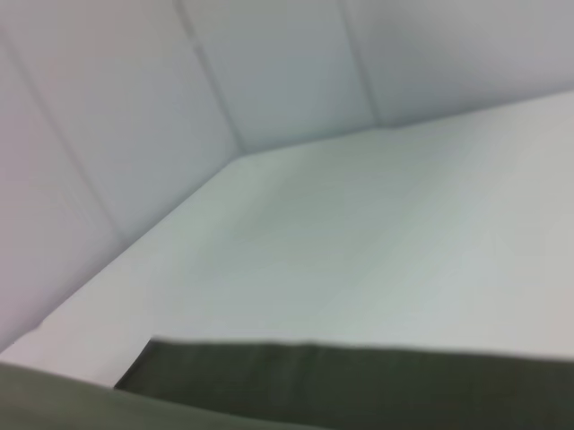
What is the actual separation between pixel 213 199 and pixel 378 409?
742mm

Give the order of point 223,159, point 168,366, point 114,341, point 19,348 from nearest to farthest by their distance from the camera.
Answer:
point 168,366
point 114,341
point 19,348
point 223,159

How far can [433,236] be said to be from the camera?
0.643 m

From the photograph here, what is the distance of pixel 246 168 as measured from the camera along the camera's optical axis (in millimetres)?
1225

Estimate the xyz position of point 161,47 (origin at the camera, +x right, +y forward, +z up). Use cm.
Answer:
(-27.3, 115.0, 35.7)

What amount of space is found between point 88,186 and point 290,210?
0.402 meters

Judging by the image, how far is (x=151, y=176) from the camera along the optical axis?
3.743 ft

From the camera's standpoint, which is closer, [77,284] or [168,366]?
[168,366]

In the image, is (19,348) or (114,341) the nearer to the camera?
(114,341)

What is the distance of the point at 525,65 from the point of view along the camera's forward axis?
880mm

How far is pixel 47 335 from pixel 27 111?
0.379m

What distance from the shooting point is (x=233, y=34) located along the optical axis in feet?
3.750

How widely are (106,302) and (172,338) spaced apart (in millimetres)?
247

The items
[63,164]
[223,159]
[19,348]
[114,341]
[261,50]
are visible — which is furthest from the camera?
[223,159]

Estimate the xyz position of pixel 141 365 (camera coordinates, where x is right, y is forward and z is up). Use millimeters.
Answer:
(-182, 662, -181)

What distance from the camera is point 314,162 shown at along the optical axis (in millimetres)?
1067

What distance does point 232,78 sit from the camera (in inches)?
47.76

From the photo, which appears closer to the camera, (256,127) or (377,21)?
(377,21)

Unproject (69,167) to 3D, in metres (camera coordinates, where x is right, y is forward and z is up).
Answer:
(-0.405, 0.996, 0.089)

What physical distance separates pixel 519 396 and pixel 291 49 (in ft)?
2.789

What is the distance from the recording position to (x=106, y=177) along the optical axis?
105.6cm

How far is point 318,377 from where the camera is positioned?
0.509 m

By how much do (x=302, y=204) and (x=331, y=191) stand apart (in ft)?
0.172
